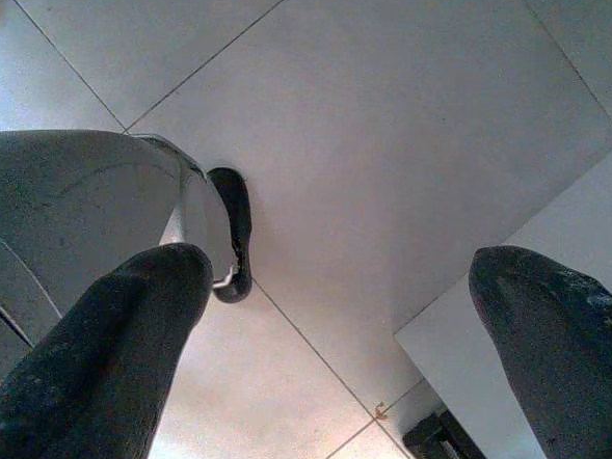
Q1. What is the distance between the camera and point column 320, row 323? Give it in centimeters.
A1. 63.2 centimeters

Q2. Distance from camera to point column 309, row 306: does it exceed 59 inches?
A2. no

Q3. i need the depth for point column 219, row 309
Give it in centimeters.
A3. 62.1 centimeters

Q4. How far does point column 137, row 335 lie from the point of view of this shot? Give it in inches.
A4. 2.7 inches

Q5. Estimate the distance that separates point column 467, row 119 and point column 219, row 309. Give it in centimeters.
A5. 45.5 centimeters

